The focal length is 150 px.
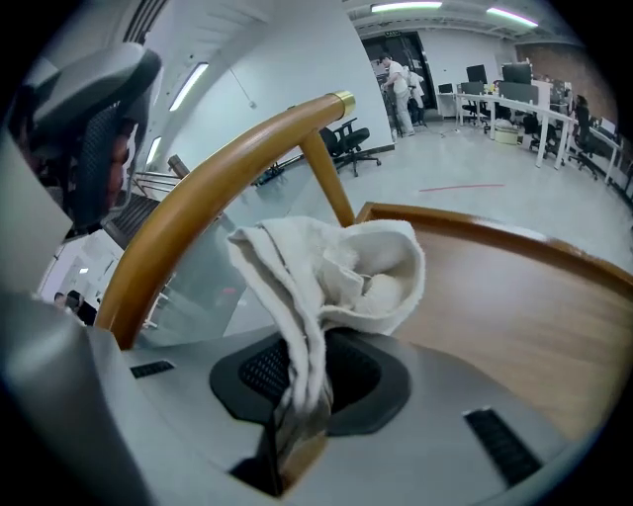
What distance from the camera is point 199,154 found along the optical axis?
2576 mm

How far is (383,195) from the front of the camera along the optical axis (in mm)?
1295

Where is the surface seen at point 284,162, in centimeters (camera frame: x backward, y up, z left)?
(-259.4, 173.1, 60.2)

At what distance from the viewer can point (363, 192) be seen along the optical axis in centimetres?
146.2

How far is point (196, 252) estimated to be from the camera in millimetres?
1921

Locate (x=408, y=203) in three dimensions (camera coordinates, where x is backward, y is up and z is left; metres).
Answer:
(-1.094, 0.411, -0.777)

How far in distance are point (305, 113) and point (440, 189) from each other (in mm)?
1524

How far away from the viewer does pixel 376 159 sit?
1732mm

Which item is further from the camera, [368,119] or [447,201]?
[368,119]

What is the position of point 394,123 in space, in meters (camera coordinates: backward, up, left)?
(-2.262, 2.635, -1.597)

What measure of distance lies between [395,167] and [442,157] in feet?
2.171

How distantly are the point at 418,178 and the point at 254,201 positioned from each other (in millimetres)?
2136

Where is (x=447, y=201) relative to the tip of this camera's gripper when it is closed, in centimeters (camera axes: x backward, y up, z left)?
(-81.9, 46.1, -105.5)

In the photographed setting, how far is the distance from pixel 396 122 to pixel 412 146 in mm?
1055

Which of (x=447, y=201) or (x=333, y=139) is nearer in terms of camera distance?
(x=447, y=201)

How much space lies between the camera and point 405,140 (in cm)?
209.2

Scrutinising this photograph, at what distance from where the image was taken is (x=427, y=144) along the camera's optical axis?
1.702 meters

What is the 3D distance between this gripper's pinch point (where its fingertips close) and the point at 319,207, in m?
1.614

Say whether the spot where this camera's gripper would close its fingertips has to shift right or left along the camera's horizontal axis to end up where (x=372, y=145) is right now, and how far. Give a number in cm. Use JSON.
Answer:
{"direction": "right", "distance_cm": 92.0}

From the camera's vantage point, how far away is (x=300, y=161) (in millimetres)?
2480

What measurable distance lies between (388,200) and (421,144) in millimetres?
1691

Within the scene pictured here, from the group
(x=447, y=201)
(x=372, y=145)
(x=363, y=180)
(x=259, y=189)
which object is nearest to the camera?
(x=447, y=201)

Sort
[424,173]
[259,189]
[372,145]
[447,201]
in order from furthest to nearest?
[259,189] > [372,145] > [424,173] > [447,201]

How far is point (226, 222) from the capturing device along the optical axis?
2.106 metres

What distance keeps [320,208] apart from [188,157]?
3.741 m
